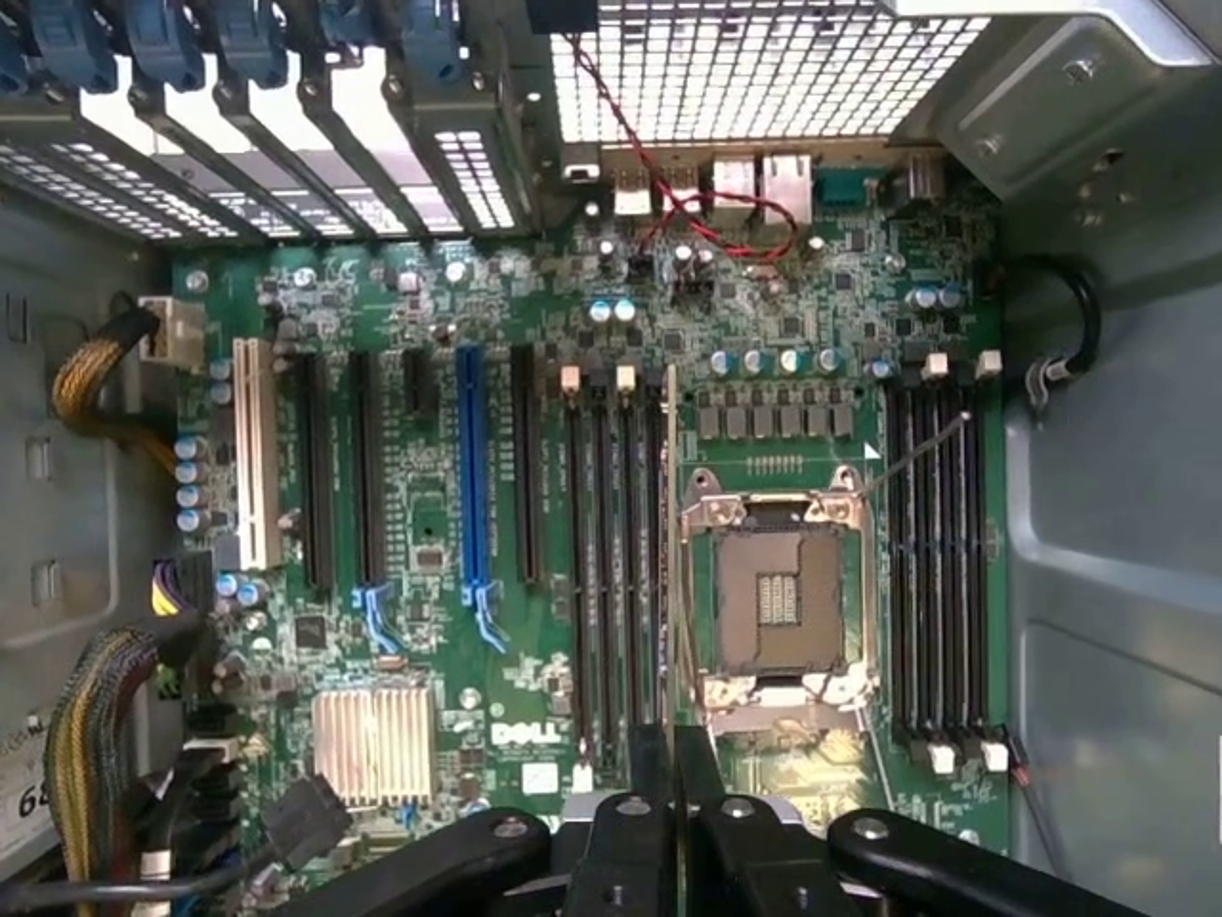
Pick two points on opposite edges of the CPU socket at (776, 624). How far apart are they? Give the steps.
Real span ≈ 8.6 cm
Opposite edges: (775, 492), (778, 716)
Apparent span = √((778 - 775)² + (716 - 492)²) = 224 px
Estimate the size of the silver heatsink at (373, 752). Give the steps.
Real span ≈ 4.6 cm
Opposite edges: (370, 685), (377, 805)
Apparent span = √((377 - 370)² + (805 - 685)²) = 120 px
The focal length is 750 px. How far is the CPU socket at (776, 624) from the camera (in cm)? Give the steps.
Distance = focal length · real span / apparent span = 750 · 8.6 / 224 = 28.8 cm
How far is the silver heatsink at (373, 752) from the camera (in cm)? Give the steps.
Distance = focal length · real span / apparent span = 750 · 4.6 / 120 = 28.7 cm
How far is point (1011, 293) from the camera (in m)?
0.286
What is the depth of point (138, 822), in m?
0.269
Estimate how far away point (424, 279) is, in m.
0.291
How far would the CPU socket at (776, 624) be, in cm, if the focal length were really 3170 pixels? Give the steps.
Distance = focal length · real span / apparent span = 3170 · 8.6 / 224 = 121.7 cm
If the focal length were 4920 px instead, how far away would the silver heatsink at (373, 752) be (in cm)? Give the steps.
Distance = focal length · real span / apparent span = 4920 · 4.6 / 120 = 188.6 cm
